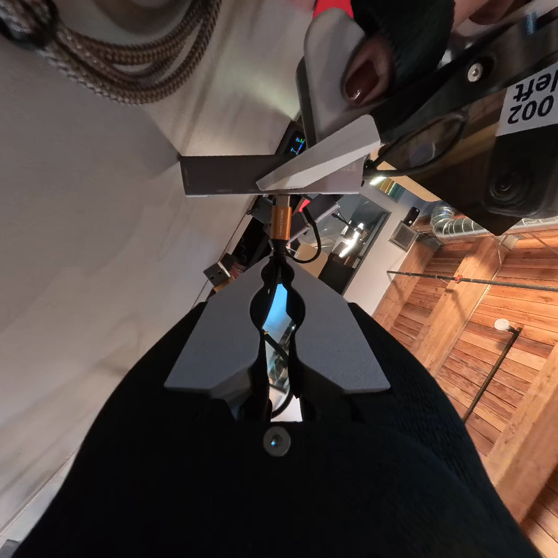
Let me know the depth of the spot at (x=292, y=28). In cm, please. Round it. 19 cm
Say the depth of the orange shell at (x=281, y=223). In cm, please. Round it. 15 cm
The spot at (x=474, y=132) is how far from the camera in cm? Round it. 46 cm
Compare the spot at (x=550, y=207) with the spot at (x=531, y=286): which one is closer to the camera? the spot at (x=550, y=207)
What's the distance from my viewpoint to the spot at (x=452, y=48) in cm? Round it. 11 cm
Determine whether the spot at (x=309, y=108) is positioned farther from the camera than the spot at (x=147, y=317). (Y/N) N
